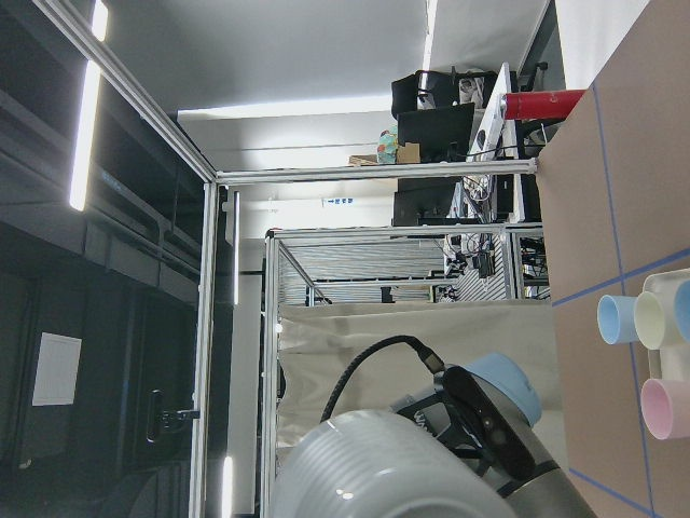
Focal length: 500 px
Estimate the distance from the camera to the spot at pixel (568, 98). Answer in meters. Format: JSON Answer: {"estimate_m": 1.191}
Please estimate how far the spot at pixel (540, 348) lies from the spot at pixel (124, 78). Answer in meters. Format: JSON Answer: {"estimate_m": 1.572}
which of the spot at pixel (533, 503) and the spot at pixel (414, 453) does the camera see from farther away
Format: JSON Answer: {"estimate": "spot at pixel (533, 503)"}
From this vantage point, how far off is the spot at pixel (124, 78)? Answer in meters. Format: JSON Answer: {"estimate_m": 0.926}
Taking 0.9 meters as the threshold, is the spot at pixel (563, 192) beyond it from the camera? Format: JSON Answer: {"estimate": true}
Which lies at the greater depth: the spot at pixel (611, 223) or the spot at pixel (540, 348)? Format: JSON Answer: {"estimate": "spot at pixel (540, 348)"}
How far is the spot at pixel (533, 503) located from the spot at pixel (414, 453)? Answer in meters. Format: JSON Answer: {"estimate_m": 0.164}
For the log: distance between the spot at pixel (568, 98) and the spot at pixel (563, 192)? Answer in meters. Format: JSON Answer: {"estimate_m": 0.228}
